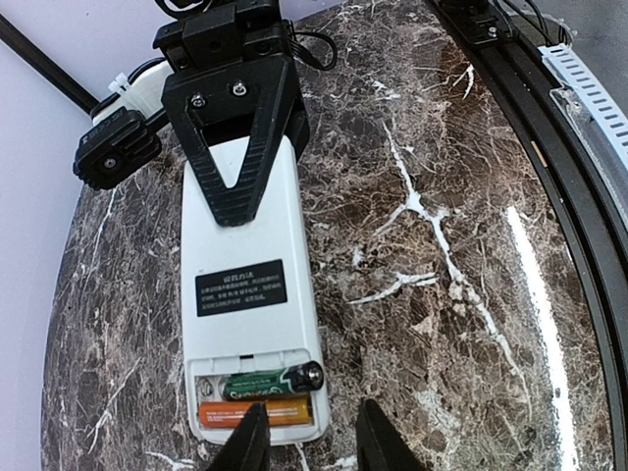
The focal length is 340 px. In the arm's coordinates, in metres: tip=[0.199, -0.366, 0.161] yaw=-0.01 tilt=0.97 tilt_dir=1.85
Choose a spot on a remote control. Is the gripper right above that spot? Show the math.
Remote control: at (245, 245)
Going straight down, the gripper lands at: (331, 413)
Gap right in the image ~ -0.027 m
Gap up in the image ~ 0.063 m
Image right, in the arm's axes = (cos(yaw), sin(yaw)) = (cos(-0.01), sin(-0.01)) = (1.000, -0.010)
Image up, in the arm's axes = (-sin(yaw), cos(yaw)) = (0.010, 1.000)
Move = gap right * image right + gap up * image up = -0.027 * (1.000, -0.010) + 0.063 * (0.010, 1.000) = (-0.026, 0.063) m
New position = tip + move = (0.199, -0.366) + (-0.026, 0.063) = (0.173, -0.303) m
Length of the move = sqrt((-0.026)**2 + 0.063**2) = 0.068 m
Lined up (within 0.02 m)? 0.068 >= 0.02, so no
